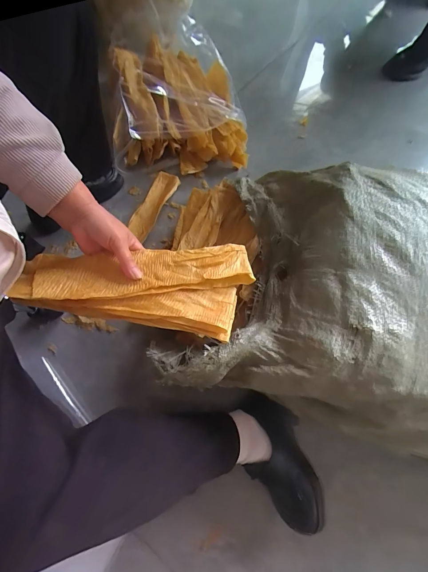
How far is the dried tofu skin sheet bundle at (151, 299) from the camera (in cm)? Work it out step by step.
Endpoints: (26, 262), (236, 301)
Real size ~ 29.9 cm
Size in the image = sqrt((236 - 26)**2 + (301 - 262)**2) = 214 px
Focal length ~ 290 px
Distance = focal length * real size / size in the image = 290 * 29.9 / 214 = 40.5 cm
